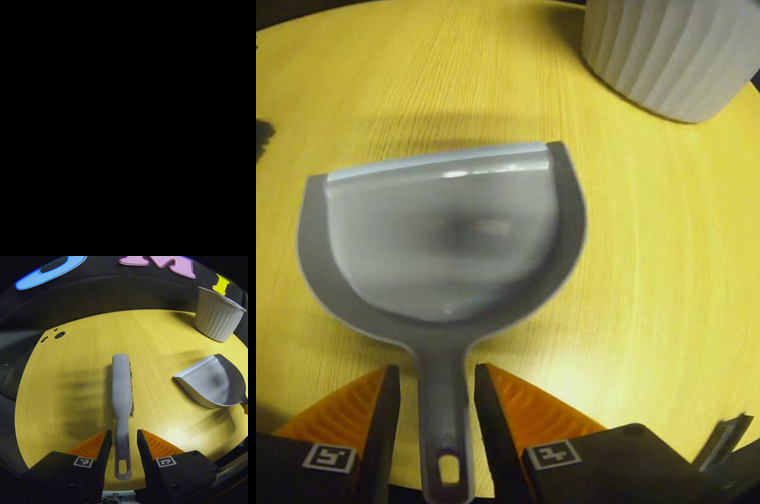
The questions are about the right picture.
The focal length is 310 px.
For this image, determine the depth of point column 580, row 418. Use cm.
10 centimetres

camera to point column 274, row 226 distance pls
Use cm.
19 centimetres

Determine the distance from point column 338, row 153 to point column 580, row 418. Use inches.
11 inches

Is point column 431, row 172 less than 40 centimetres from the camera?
yes

